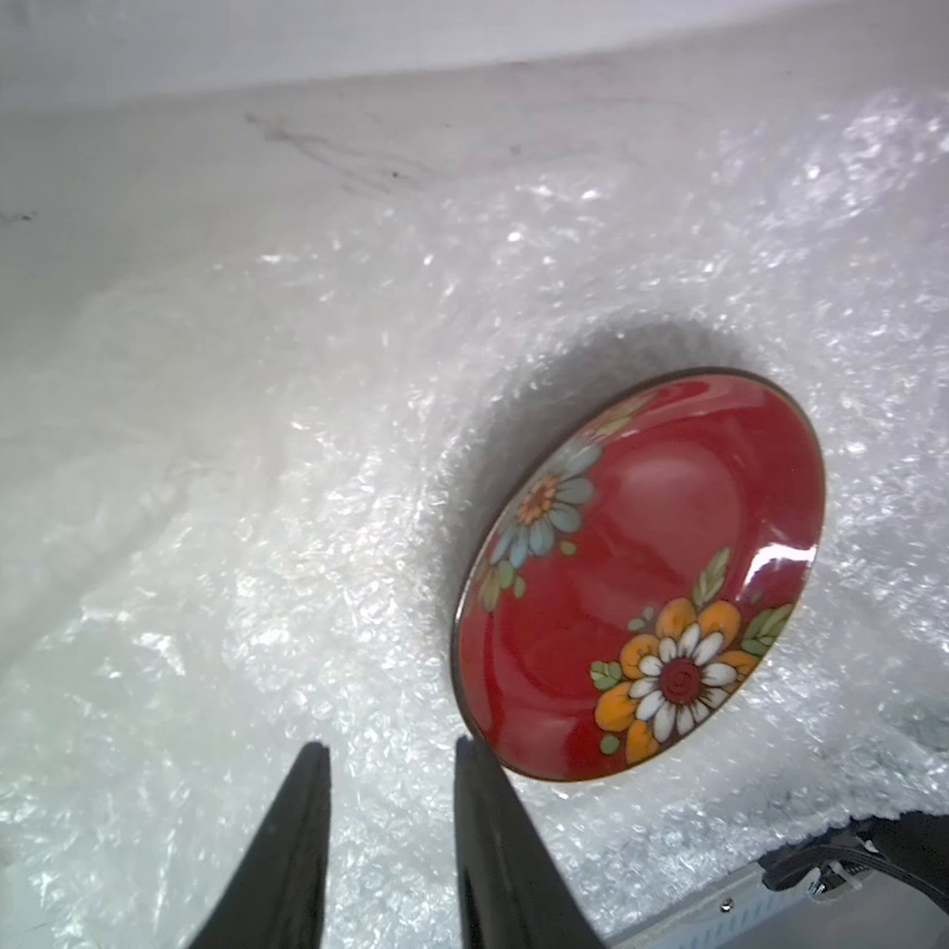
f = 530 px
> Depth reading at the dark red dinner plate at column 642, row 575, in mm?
I'd estimate 203 millimeters.
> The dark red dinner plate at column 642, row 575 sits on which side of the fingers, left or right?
From what I can see, right.
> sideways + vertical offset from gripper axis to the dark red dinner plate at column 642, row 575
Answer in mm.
You'd move 93 millimeters right and 38 millimeters down.
